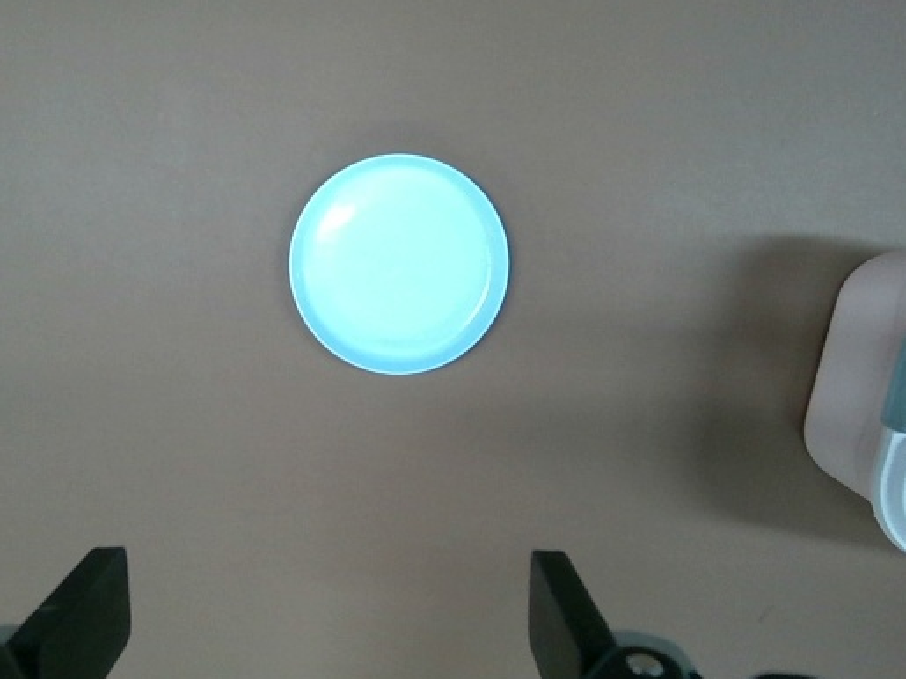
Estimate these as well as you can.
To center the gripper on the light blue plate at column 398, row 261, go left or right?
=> I'm going with right.
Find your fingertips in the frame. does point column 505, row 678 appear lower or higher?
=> Point column 505, row 678 is lower in the frame.
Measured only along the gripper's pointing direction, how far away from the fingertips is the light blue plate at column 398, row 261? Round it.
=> Roughly 43 centimeters ahead of the tips.
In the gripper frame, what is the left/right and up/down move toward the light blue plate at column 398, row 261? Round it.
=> It's 3 centimeters right and 8 centimeters up.
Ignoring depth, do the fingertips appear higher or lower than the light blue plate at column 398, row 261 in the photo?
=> In the photo, the fingertips appear lower than the light blue plate at column 398, row 261.
